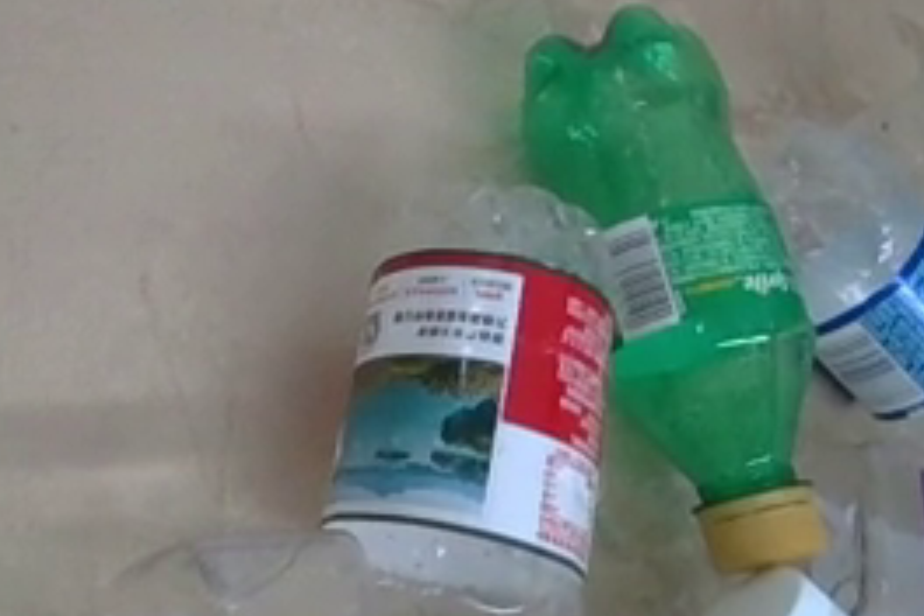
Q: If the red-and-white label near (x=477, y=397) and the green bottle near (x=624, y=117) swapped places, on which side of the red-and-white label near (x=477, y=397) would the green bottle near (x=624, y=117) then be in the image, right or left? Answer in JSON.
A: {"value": "left"}
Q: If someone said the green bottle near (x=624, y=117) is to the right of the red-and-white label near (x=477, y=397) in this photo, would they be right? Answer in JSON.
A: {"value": "yes"}
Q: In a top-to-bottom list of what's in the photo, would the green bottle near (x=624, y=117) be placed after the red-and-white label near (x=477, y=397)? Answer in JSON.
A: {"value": "no"}
